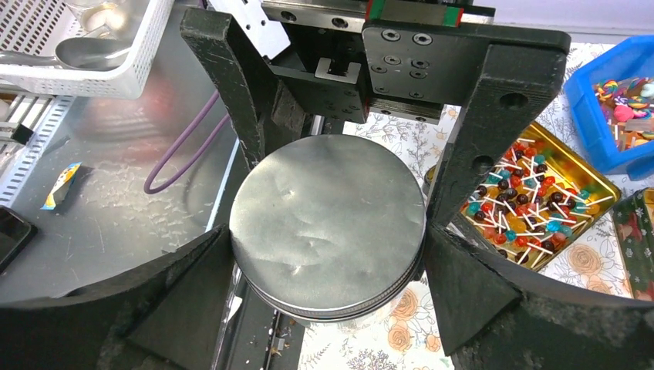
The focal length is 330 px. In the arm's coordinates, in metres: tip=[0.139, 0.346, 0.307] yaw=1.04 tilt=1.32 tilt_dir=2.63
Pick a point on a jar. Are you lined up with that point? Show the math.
Jar: pixel (328, 216)
Where the gripper would land if it went straight down: (328, 229)
Error right in the picture ~ 0.001 m
Error up in the picture ~ 0.002 m
Picture right, in the arm's axes = (cos(yaw), sin(yaw)) = (cos(1.04), sin(1.04)) = (0.506, 0.862)
Picture up, in the arm's axes = (-sin(yaw), cos(yaw)) = (-0.862, 0.506)
Move = error right * picture right + error up * picture up = 0.001 * (0.506, 0.862) + 0.002 * (-0.862, 0.506) = (-0.001, 0.002) m
Target = tip + move = (0.139, 0.346) + (-0.001, 0.002) = (0.138, 0.348) m
Distance to move = sqrt((-0.001)**2 + 0.002**2) = 0.002 m
Lined up (within 0.02 m)? 0.002 < 0.02, so yes
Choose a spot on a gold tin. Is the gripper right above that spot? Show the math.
Gold tin: pixel (566, 163)
Where the gripper would land if it went straight down: (328, 229)
Error right in the picture ~ 0.291 m
Error up in the picture ~ 0.171 m
Picture right, in the arm's axes = (cos(yaw), sin(yaw)) = (cos(1.04), sin(1.04)) = (0.506, 0.862)
Picture up, in the arm's axes = (-sin(yaw), cos(yaw)) = (-0.862, 0.506)
Move = error right * picture right + error up * picture up = 0.291 * (0.506, 0.862) + 0.171 * (-0.862, 0.506) = (0.000, 0.337) m
Target = tip + move = (0.139, 0.346) + (0.000, 0.337) = (0.139, 0.683) m
Distance to move = sqrt(0.000**2 + 0.337**2) = 0.337 m
Lined up (within 0.02 m)? 0.337 >= 0.02, so no
